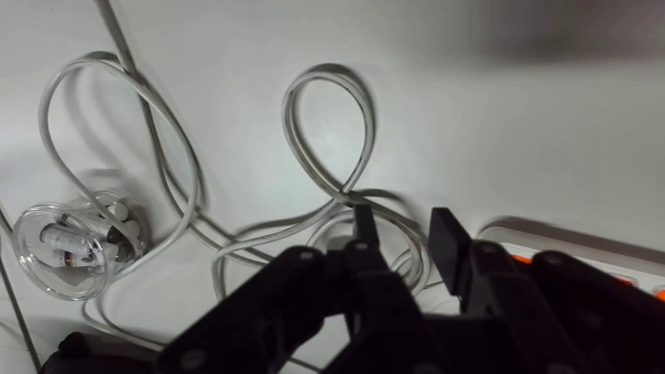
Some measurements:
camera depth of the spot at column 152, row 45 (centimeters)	39.4
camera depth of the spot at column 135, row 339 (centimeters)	55.3
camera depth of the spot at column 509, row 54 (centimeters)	32.8
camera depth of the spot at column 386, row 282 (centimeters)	9.9
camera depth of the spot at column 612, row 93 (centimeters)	32.0
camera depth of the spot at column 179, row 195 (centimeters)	45.1
